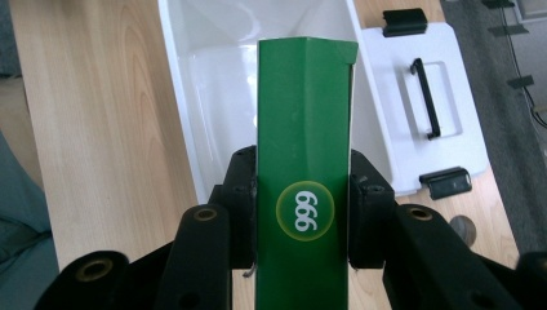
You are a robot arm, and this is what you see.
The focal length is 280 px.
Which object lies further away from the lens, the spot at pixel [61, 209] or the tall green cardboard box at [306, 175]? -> The spot at pixel [61, 209].
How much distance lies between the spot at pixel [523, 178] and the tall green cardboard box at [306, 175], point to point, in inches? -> 70.5 in.
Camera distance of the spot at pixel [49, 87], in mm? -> 329 mm.
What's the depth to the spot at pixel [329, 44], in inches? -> 3.2 in.
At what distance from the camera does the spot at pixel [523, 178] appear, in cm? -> 138.0 cm.
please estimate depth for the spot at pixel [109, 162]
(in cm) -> 33.0 cm.
